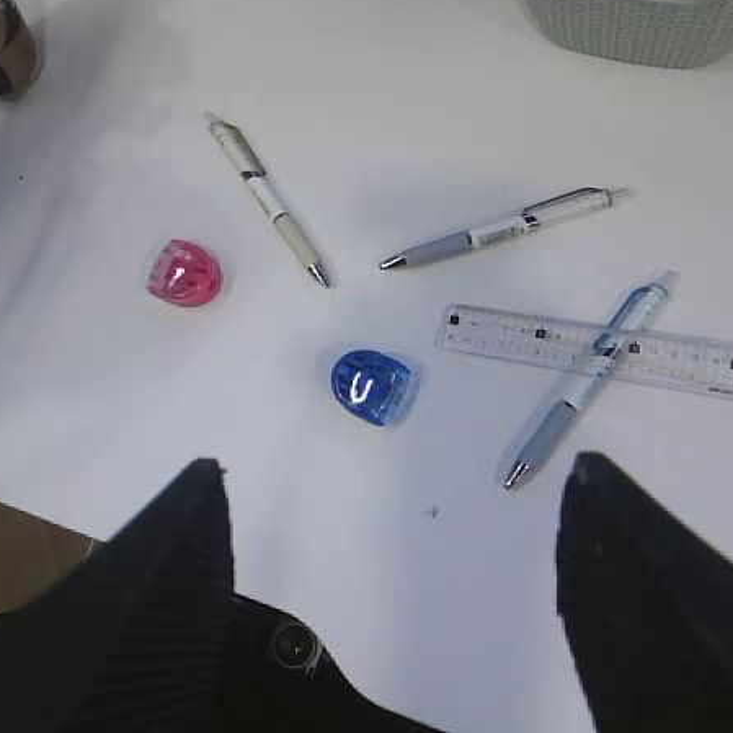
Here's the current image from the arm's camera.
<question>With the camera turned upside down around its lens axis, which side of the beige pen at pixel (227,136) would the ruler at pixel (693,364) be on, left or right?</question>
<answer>Left.</answer>
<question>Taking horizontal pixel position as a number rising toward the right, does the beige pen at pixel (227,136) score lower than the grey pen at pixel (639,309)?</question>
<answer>Yes.</answer>
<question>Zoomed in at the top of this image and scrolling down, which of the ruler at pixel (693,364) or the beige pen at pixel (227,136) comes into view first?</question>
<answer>The beige pen.</answer>
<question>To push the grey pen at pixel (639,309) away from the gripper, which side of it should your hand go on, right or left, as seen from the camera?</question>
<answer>Left.</answer>
